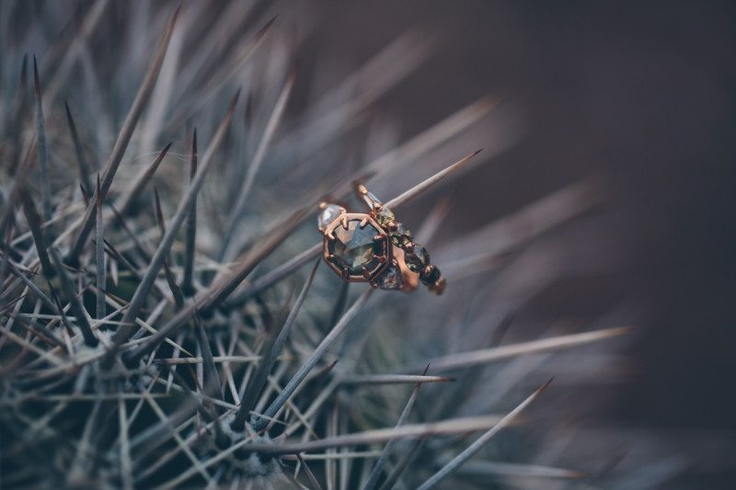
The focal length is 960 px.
Give me the range from the camera to the faceted gemstone at x=356, y=247. Answer in a sentence.
Answer: In this image, the depth of the faceted gemstone at x=356, y=247 is roughly 0.132 m.
How far apart are the pair of rings at x=374, y=247 and the faceted gemstone at x=356, y=247 in real space, point to point? Answer in a sentence.
Answer: The 3D distance between the pair of rings at x=374, y=247 and the faceted gemstone at x=356, y=247 comes to 0.003 m.
